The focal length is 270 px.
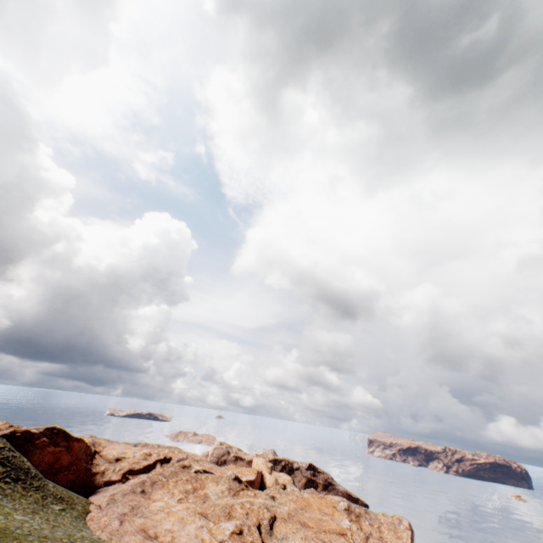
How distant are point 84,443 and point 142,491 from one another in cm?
1626

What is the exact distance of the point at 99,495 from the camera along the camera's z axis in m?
44.5

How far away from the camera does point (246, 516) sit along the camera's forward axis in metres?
37.2

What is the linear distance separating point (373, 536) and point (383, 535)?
7.92 ft

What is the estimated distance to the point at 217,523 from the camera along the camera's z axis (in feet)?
119

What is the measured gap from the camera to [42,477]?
113 ft

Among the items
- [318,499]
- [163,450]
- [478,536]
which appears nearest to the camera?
[318,499]

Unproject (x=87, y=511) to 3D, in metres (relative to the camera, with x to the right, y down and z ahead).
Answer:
(-23.00, 30.02, 34.00)

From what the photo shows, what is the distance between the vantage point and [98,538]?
1070 inches

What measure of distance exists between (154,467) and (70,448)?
22.0 meters

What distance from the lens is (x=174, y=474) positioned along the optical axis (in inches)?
2060

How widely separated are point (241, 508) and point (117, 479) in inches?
1205

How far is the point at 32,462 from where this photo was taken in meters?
40.9

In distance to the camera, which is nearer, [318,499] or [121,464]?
[318,499]

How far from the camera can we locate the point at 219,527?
112 feet

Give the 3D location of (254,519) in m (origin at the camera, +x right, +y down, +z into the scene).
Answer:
(-2.26, 33.88, 37.06)

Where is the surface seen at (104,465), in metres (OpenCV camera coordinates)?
(-34.56, 40.19, 56.28)

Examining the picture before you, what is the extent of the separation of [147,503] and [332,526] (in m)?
27.7

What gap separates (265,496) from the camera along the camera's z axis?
51.4 m

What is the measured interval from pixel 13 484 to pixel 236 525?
25560 millimetres

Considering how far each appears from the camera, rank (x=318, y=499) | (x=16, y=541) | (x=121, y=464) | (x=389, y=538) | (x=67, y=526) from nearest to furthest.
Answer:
(x=16, y=541), (x=67, y=526), (x=318, y=499), (x=389, y=538), (x=121, y=464)

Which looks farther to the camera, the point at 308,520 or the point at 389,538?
the point at 389,538

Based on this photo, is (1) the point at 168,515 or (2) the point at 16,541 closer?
(2) the point at 16,541
